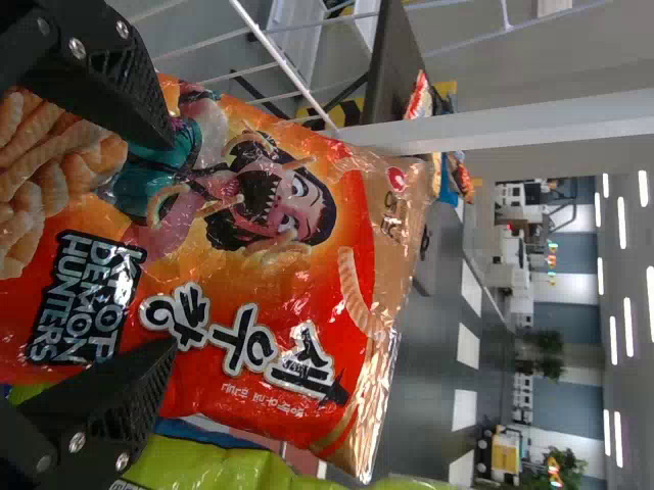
Input: Could you estimate how far the spot at pixel (316, 279) is from the camera? Measure in mm. Digits only.
Output: 177
Input: depth from camera for the spot at pixel (80, 352)
Measure in mm. Digits only.
Output: 146
Input: Kindly provide the distance between the spot at pixel (240, 449) and the spot at pixel (242, 372). Measure in mm. Digits only.
Output: 38
